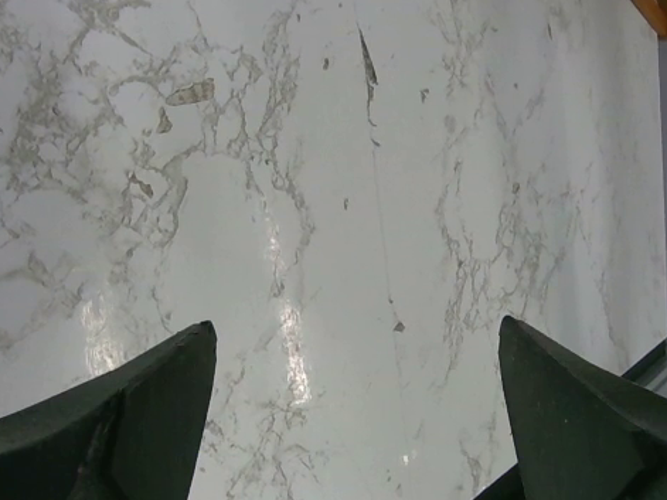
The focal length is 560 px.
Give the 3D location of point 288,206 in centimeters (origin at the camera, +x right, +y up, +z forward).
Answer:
(-2.4, 2.3, 29.6)

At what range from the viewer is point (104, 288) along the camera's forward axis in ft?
0.772

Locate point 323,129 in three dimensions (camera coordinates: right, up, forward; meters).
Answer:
(-0.005, 0.067, 0.312)

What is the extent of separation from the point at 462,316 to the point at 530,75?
8.44 inches

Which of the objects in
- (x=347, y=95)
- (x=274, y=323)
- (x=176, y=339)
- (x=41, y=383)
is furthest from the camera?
(x=347, y=95)

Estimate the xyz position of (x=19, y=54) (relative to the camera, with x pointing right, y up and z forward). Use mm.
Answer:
(-118, 73, 215)

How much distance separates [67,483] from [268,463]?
0.230m

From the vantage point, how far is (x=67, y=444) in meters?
0.076

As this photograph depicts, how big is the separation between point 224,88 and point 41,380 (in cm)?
15.1

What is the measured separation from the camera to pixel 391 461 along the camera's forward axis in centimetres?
35.2

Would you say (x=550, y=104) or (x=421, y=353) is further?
(x=550, y=104)

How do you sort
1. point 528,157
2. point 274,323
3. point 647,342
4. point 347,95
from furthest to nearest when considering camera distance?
point 647,342 > point 528,157 > point 347,95 > point 274,323

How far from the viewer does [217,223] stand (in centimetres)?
26.9

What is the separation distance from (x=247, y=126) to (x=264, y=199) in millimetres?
37

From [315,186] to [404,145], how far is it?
0.080 meters

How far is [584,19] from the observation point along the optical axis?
0.523 m

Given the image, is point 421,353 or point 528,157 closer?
point 421,353

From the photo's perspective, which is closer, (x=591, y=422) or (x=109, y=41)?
(x=591, y=422)

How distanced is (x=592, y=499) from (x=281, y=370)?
221 millimetres

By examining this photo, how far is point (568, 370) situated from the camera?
102mm

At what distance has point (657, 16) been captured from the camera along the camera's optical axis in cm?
63.2

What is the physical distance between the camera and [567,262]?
50.6 cm

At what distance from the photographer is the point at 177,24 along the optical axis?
25.6 cm
